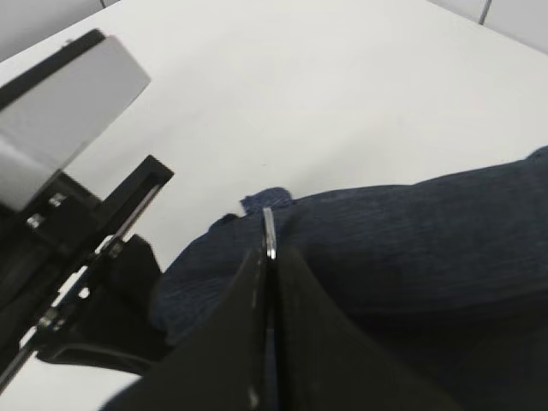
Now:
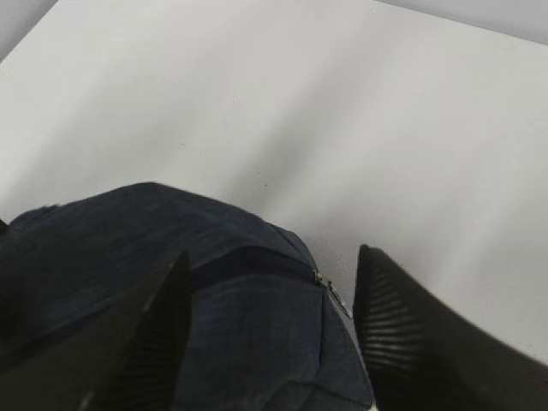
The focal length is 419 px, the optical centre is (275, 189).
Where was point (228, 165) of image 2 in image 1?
[403, 164]
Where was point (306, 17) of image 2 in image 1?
[472, 57]
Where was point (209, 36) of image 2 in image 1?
[367, 49]
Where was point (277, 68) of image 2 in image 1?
[447, 92]
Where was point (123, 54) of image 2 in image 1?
[268, 43]
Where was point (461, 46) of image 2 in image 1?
out of view
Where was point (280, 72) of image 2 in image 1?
[450, 96]
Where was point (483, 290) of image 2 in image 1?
out of view
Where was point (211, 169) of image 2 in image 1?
[384, 164]
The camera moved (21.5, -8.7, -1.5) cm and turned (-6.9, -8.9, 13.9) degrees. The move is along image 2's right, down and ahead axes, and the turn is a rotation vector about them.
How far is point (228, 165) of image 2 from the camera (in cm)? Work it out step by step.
Match in image 1: (403, 164)
Lens distortion: small
Corrected for the turn = (403, 164) rotated by (6.9, 8.9, -13.9) degrees = (464, 69)
Parallax in x = 464 - 228 = 236 px
Pixels from centre = 464 - 275 = 189 px
Depth = (focal length * move right - pixels from centre * move ahead) / parallax = (419 * 21.5 - 189 * (-1.5)) / 236 = (9008.5 - (-283.5)) / 236 = 9292 / 236 = 39.4 cm
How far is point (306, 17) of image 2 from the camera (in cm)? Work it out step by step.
Match in image 1: (472, 57)
Lens distortion: small
Corrected for the turn = (472, 57) rotated by (6.9, 8.9, -13.9) degrees = (521, -75)
Parallax in x = 521 - 306 = 215 px
Pixels from centre = 521 - 275 = 246 px
Depth = (focal length * move right - pixels from centre * move ahead) / parallax = (419 * 21.5 - 246 * (-1.5)) / 215 = (9008.5 - (-369)) / 215 = 9377.5 / 215 = 43.6 cm
